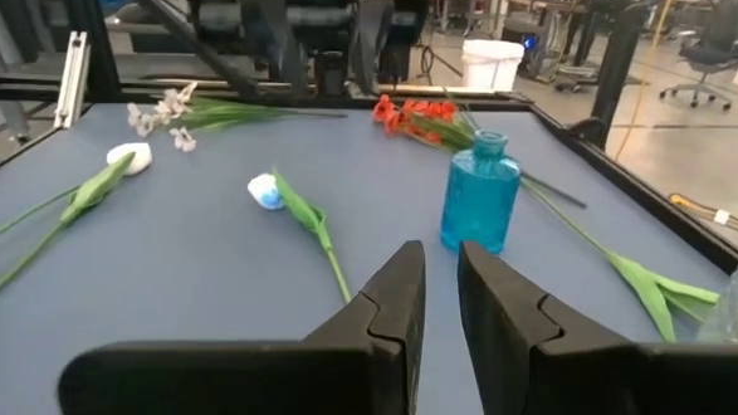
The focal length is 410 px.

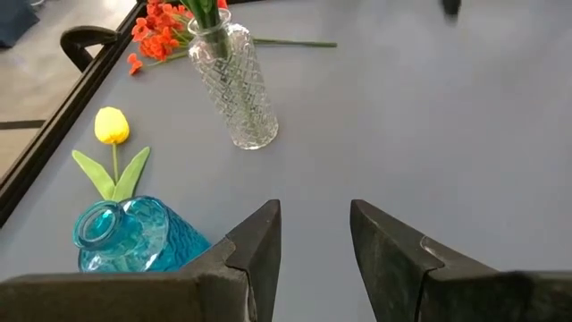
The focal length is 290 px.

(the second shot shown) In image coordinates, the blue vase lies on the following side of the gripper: left.
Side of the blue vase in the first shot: right.
